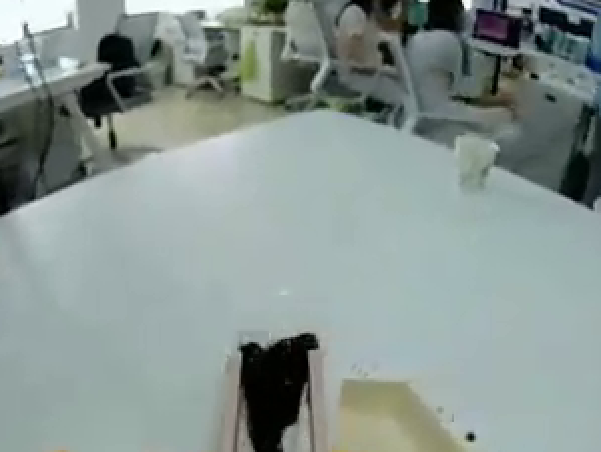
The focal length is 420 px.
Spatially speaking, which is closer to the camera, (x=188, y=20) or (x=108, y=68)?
(x=108, y=68)

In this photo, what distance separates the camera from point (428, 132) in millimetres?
1813

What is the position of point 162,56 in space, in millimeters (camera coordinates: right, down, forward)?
(-1556, -1980, 4407)

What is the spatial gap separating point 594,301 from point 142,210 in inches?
24.91

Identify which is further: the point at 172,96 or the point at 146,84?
the point at 172,96

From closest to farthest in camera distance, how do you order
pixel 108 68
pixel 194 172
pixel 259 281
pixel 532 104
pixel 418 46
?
pixel 259 281 < pixel 194 172 < pixel 418 46 < pixel 108 68 < pixel 532 104

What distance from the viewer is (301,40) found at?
10.576ft

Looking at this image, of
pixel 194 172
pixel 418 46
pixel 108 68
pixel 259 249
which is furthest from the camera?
pixel 108 68

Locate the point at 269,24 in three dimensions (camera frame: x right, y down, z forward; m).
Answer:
(-0.265, -1.892, 3.635)

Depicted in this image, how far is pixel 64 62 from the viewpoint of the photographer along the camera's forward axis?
2.097 meters

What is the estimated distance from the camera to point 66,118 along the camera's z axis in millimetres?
2090

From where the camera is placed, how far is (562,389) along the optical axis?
1.071ft

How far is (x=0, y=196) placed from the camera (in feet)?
2.599

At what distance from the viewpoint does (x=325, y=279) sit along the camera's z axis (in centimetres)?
46.1

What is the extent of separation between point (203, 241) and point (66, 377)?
0.243m

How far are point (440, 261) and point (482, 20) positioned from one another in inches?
95.90

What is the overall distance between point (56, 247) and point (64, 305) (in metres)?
0.131

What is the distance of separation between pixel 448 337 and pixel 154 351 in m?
0.284

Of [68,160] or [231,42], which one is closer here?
[68,160]

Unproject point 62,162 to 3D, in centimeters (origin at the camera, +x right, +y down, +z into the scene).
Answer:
(-139.6, -40.4, 219.9)

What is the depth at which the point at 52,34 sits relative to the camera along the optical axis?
3620 mm

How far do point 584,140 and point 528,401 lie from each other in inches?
88.39

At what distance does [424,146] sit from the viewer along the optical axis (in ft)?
2.787
